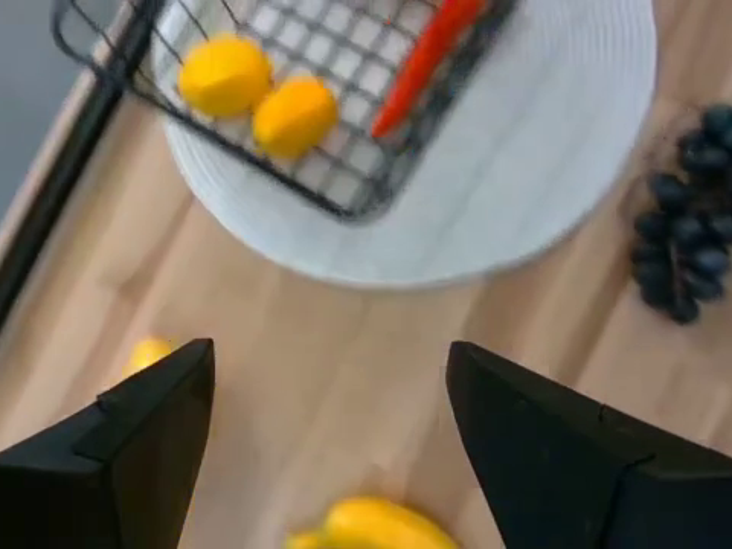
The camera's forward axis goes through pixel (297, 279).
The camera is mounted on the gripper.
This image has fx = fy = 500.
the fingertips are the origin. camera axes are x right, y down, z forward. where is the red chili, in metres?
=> 0.081, -0.177, 0.250
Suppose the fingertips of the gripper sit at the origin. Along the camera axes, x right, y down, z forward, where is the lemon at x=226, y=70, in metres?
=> -0.060, -0.167, 0.241
